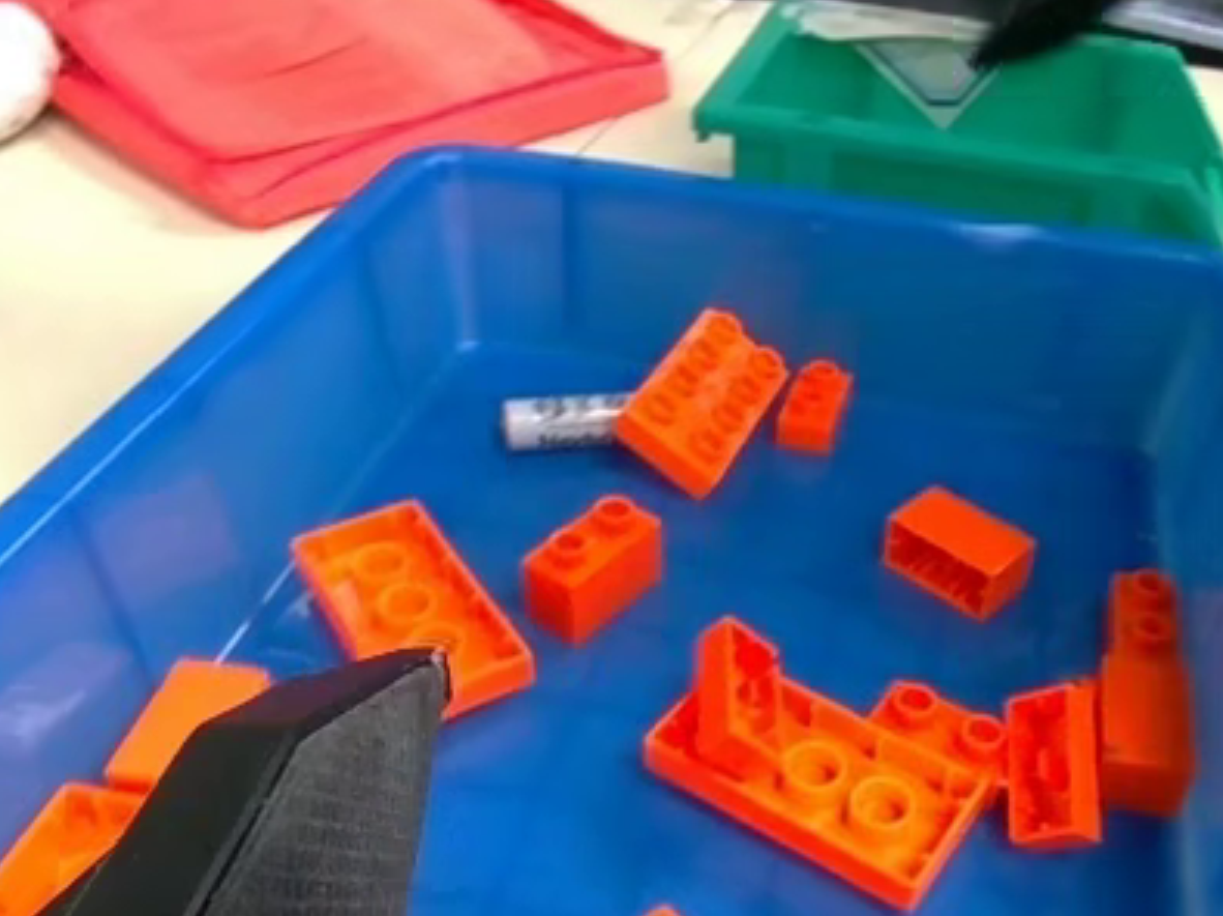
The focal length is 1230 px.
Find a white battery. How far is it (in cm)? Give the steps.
Position in the image: (538, 423)
Opposite edges: (501, 422), (616, 422)
Span in the image = 616 − 501 = 115 px
Actual span ≈ 2.9 cm
Depth = focal length × actual span ÷ span in the image = 1230 × 2.9 ÷ 115 = 31.0 cm
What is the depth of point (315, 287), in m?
0.28
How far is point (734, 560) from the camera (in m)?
0.30
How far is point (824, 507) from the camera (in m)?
0.32
